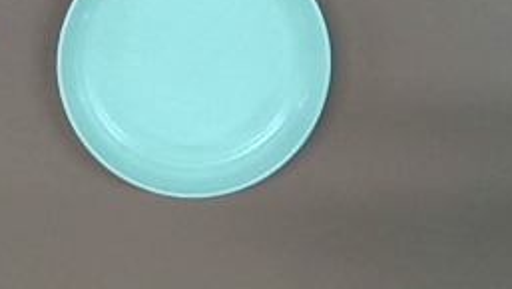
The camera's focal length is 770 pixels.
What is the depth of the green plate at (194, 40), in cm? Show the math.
Real size ≈ 19.7 cm
Edge pixels: (58, 62), (329, 62)
Apparent size = 329 − 58 = 271 px
Depth = focal length × real size / apparent size = 770 × 19.7 / 271 = 56.0 cm
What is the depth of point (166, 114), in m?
0.59
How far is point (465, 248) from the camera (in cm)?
60.5
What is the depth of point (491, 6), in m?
0.56
